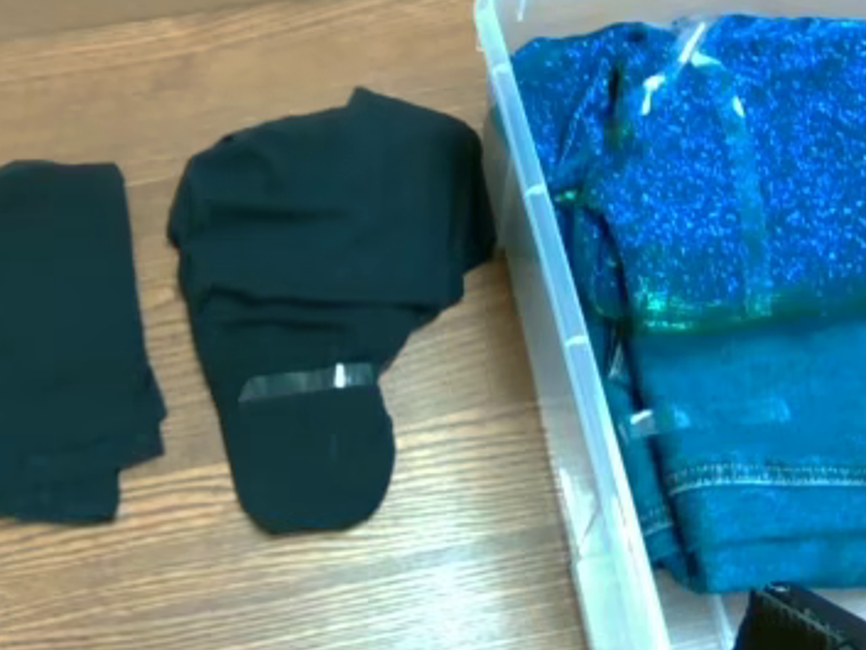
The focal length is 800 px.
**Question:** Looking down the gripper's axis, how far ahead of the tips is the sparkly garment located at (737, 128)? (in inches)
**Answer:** approx. 12.5 inches

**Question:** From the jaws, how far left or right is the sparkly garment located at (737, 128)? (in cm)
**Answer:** 17.8 centimeters right

